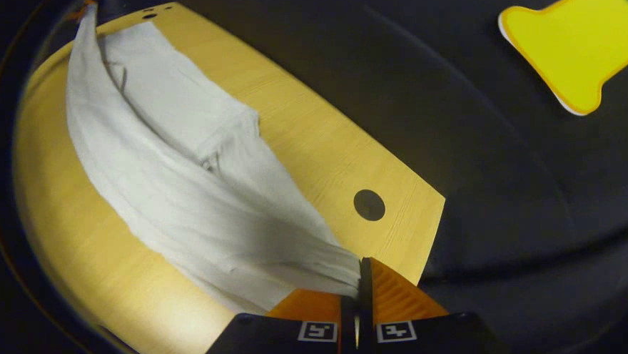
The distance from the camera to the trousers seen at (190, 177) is 8.7 inches.
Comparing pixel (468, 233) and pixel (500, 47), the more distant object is pixel (468, 233).
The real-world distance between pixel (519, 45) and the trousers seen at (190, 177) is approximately 14.1 inches.
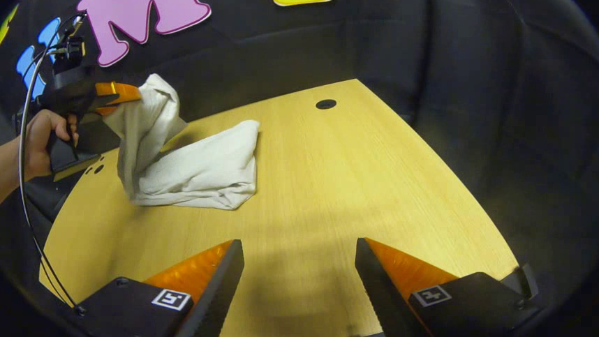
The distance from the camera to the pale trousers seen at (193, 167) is 16.3 inches.
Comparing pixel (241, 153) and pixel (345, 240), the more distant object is pixel (241, 153).
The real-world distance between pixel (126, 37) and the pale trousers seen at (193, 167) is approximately 17.7 inches.
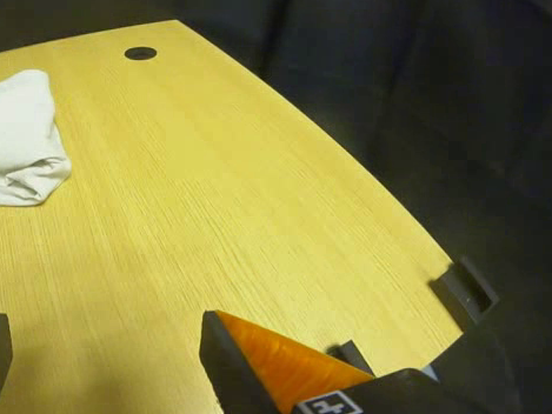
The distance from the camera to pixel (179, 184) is 15.4 inches.
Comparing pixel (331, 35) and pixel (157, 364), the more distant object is pixel (331, 35).
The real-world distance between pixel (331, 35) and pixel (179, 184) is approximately 20.8 inches.
